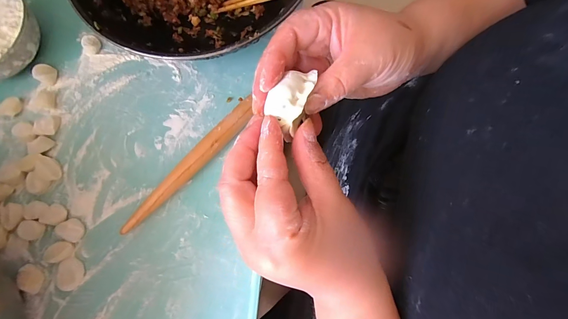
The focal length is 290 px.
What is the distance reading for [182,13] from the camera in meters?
0.42

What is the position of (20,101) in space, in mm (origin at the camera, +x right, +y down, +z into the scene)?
(-368, -82, 402)

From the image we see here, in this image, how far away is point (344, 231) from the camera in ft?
0.52

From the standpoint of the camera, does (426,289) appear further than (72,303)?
No

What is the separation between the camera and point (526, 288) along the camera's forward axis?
133 mm

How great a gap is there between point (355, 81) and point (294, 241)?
0.337 feet

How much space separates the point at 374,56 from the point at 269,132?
0.271ft

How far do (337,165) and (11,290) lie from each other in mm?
409

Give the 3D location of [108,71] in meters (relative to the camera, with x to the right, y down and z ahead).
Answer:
(-0.253, -0.127, 0.413)

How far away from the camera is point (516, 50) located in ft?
0.55

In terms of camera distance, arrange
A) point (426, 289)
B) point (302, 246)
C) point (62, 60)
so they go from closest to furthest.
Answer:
1. point (302, 246)
2. point (426, 289)
3. point (62, 60)

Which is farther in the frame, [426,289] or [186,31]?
[186,31]

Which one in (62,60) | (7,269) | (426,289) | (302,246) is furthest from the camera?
(62,60)

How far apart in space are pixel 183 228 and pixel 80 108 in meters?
0.23

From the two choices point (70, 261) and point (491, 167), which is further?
point (70, 261)

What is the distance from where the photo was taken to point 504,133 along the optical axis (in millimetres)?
157

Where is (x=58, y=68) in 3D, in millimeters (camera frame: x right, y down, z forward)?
(-326, -132, 416)

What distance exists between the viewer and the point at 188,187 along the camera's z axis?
14.80 inches

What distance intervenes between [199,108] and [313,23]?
0.852 feet

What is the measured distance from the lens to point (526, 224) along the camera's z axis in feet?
0.47

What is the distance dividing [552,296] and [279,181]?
0.433 ft

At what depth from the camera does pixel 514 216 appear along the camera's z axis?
0.15m

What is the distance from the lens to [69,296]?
13.94 inches
